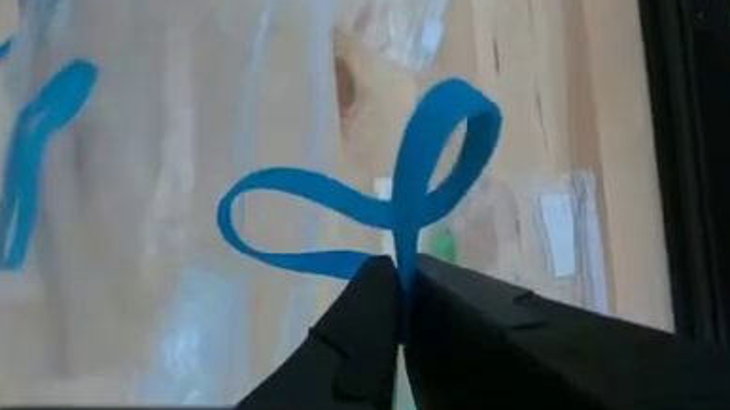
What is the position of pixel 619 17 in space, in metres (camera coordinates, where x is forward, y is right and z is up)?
(0.386, 0.159, 0.118)

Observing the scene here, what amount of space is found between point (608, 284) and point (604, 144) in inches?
3.26

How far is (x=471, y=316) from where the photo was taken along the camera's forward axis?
75mm

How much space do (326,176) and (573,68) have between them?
178 mm

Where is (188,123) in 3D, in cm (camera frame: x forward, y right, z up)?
(24.6, -7.3, 3.3)

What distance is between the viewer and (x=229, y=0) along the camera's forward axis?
25.7cm

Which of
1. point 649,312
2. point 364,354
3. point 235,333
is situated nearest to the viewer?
point 364,354

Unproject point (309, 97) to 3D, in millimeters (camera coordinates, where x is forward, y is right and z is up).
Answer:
(275, -26, 49)

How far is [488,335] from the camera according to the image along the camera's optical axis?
2.70 inches

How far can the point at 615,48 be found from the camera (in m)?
0.38

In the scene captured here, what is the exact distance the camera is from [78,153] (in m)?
0.23

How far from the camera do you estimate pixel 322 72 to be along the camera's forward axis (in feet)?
0.91

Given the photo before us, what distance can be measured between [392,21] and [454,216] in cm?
10.2

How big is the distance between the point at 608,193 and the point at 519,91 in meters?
0.09

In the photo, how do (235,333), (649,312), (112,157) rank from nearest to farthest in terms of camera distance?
(112,157) < (235,333) < (649,312)

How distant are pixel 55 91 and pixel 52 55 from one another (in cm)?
1.4

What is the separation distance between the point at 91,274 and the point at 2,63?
0.08 metres

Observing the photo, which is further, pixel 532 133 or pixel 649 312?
pixel 649 312

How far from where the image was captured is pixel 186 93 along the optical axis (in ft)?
0.81

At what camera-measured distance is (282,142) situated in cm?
26.7

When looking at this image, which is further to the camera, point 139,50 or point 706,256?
point 706,256

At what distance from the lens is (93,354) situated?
0.23 metres

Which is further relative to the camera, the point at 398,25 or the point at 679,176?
the point at 679,176
